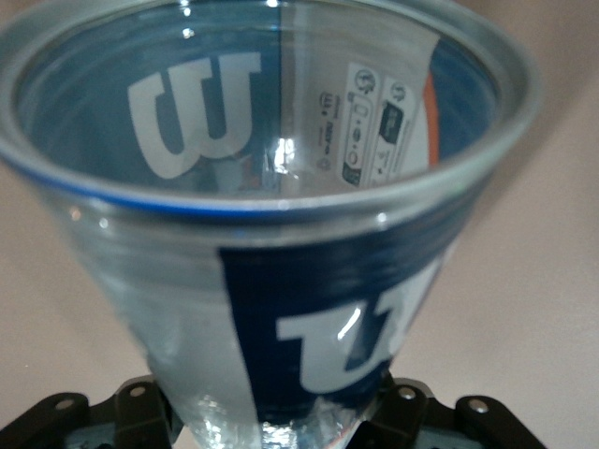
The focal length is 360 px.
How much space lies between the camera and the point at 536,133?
10.8cm

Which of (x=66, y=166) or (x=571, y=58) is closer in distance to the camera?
(x=571, y=58)

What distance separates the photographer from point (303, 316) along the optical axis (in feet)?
0.317

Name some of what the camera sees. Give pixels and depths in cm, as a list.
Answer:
- blue label [309,309]: 10.3 cm

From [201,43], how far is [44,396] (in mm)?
289

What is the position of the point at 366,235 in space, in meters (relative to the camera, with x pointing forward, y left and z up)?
(0.124, -0.022, -0.002)

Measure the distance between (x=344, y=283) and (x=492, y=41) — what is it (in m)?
0.084

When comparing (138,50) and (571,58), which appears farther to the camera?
(138,50)

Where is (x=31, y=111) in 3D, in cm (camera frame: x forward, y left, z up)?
(10.6, 8.0, 3.4)

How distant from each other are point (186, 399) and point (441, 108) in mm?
124

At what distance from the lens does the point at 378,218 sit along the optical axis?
12.5 cm

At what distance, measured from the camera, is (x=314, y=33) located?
0.398 feet

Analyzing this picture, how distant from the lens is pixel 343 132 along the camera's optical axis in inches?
5.43

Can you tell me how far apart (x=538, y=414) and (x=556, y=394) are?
51 mm

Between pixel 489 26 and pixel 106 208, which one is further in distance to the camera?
pixel 106 208

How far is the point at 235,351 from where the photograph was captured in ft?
0.305

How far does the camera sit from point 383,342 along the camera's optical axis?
160 millimetres

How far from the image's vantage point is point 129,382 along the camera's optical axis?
0.378 ft
